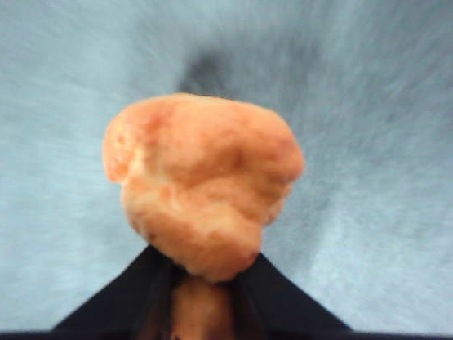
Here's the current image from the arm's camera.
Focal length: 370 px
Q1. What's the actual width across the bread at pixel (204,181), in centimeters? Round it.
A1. 5 cm

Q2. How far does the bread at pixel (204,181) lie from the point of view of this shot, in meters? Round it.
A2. 0.09 m

